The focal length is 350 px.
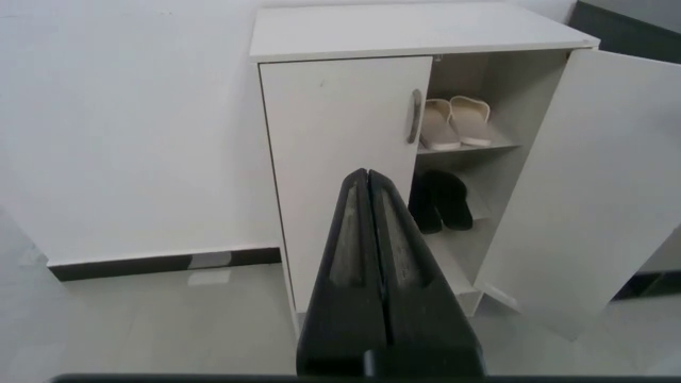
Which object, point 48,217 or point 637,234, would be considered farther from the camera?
point 48,217

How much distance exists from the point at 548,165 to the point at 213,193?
838mm

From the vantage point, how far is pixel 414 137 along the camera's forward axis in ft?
2.030

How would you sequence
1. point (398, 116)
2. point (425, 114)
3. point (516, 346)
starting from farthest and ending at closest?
point (516, 346)
point (425, 114)
point (398, 116)

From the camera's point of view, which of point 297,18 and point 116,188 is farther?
point 116,188

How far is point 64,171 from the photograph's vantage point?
868mm

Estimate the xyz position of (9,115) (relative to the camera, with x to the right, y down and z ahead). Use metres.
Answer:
(-0.740, -0.181, 0.763)

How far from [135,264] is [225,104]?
0.638 meters

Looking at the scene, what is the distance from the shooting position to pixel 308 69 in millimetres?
520

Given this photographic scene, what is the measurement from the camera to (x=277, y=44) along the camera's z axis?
53.5cm

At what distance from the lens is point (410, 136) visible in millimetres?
619

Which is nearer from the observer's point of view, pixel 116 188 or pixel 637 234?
pixel 637 234

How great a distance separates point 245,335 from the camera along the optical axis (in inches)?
38.86

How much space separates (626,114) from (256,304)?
1009 mm

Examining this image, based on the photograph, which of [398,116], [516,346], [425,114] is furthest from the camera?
[516,346]

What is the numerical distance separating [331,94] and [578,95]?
0.469 meters

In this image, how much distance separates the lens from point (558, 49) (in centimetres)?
63.2

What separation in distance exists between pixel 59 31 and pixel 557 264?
117.2 centimetres

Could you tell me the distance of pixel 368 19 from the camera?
2.131ft

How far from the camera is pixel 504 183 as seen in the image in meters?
0.803

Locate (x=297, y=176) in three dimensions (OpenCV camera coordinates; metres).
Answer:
(-0.078, -0.037, 0.638)

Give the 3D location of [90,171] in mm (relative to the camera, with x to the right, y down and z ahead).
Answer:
(-640, -63, 879)

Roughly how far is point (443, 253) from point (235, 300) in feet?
2.137
